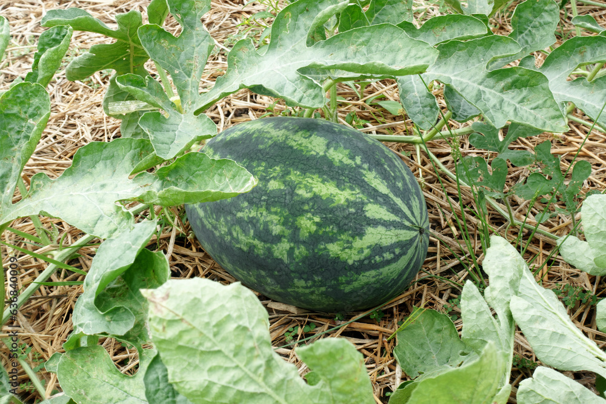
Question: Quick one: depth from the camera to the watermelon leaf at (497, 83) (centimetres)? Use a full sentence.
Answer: The distance from the camera to the watermelon leaf at (497, 83) is 76.7 cm.

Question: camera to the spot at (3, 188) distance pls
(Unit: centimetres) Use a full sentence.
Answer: The spot at (3, 188) appears at a camera distance of 75.2 cm.

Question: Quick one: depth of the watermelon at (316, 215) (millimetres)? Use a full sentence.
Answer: The depth of the watermelon at (316, 215) is 757 mm.

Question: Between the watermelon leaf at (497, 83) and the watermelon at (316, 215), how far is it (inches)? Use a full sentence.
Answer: A string stretched from the watermelon at (316, 215) to the watermelon leaf at (497, 83) would measure 9.9 in.

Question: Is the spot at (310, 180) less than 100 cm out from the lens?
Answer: yes

